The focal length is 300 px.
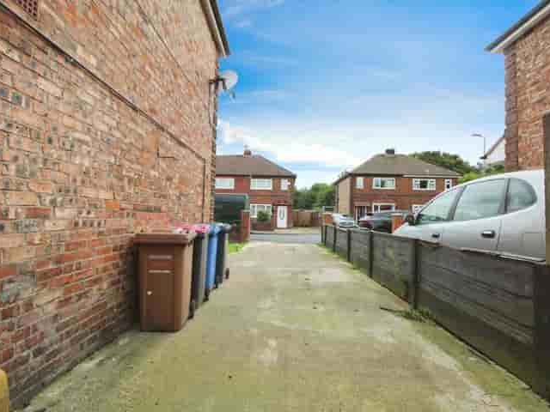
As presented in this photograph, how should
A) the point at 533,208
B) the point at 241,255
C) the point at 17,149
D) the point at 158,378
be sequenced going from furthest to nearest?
1. the point at 241,255
2. the point at 533,208
3. the point at 158,378
4. the point at 17,149

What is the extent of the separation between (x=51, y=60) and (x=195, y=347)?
285 centimetres

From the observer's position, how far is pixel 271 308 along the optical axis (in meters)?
4.47

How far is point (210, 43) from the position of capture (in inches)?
291

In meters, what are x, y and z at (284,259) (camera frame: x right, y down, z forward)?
(0.28, 1.75, 9.82)

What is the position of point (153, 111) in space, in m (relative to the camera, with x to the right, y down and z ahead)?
(-1.69, -1.32, 4.11)

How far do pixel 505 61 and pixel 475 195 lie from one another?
240 inches

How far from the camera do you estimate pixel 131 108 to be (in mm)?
3490

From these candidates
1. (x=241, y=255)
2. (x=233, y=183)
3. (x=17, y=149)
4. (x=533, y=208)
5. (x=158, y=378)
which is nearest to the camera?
(x=17, y=149)

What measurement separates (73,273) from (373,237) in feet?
19.7

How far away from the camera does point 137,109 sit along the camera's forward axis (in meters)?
3.62

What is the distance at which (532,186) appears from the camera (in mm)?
3275

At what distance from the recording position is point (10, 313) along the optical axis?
6.37 feet

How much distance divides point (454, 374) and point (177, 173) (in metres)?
4.57

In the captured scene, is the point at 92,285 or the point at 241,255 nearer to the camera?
the point at 92,285

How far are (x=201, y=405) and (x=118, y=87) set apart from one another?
3.16m

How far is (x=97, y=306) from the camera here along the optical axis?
2.91 metres

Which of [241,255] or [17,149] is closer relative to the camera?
[17,149]

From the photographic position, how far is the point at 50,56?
2.27 m

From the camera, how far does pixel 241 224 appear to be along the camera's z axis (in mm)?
16019

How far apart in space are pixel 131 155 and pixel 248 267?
17.2 ft

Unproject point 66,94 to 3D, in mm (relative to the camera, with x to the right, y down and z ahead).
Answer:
(-1745, -930, 2452)
